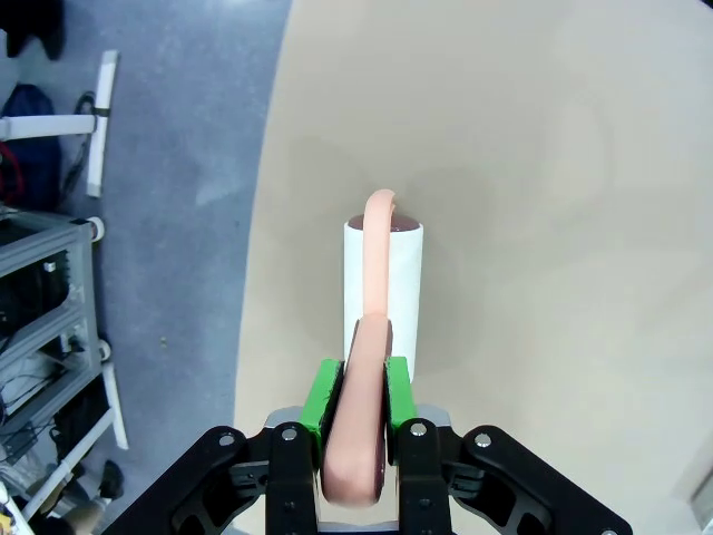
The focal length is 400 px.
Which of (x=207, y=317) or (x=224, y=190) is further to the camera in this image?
(x=207, y=317)

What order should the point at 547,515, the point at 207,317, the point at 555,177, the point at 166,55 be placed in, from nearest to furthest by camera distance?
the point at 547,515 → the point at 555,177 → the point at 166,55 → the point at 207,317

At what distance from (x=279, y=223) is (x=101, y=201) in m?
1.25

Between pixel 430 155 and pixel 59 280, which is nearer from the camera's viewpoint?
pixel 430 155

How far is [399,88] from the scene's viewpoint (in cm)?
22.5

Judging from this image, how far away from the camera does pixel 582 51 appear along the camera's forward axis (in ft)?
0.67

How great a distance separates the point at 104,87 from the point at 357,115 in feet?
4.18

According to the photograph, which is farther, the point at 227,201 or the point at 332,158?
the point at 227,201

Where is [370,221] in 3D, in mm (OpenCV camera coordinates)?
(7, -23, 178)

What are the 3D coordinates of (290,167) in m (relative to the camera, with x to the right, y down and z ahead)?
(-0.041, -0.067, 0.246)

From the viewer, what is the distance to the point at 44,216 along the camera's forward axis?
41.16 inches

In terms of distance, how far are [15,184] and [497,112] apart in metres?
1.46

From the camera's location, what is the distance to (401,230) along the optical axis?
0.664 feet

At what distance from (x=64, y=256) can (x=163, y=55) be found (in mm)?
721

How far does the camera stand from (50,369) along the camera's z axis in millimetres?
1165

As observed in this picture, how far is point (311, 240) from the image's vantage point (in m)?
0.26

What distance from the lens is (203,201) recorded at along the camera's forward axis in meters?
1.15

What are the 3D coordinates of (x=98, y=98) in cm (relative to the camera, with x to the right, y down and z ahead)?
(-85.2, -58.2, 106.2)

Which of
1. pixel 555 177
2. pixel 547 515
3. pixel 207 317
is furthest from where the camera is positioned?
pixel 207 317

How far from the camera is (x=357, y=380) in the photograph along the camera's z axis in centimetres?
13.5

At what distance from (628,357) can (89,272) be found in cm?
141.4

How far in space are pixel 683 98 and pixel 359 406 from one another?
0.30 meters

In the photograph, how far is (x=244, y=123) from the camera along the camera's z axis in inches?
41.96
